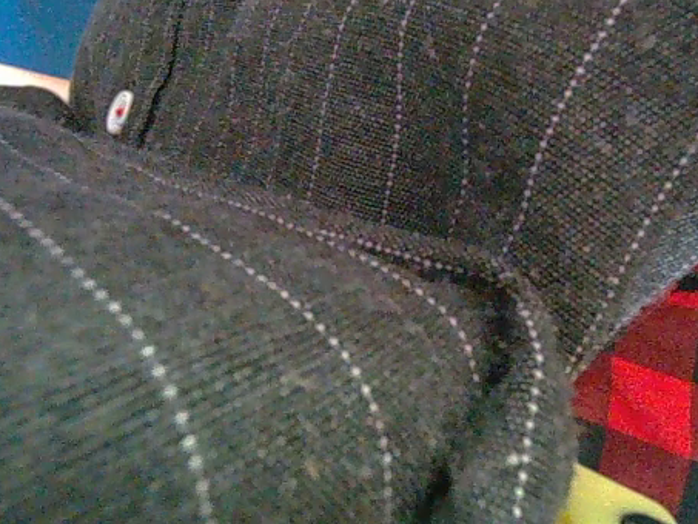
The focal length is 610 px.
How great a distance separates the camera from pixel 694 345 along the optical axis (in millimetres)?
284

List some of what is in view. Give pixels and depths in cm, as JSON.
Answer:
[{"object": "red-and-black plaid cloth shirt", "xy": [675, 398], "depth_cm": 28.2}]

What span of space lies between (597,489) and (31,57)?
413 mm

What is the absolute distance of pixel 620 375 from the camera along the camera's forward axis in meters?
0.292

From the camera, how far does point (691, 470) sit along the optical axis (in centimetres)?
27.3

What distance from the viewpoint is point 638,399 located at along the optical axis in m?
0.287

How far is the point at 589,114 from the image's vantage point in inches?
2.77

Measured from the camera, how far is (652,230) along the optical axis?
70 millimetres

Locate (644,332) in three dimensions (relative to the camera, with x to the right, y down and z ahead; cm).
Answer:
(14.8, 3.5, 29.4)

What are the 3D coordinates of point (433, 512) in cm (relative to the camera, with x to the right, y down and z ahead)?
(0.8, 2.4, 5.8)

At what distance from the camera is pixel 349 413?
53 mm

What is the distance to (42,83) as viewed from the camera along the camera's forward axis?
40.1 centimetres
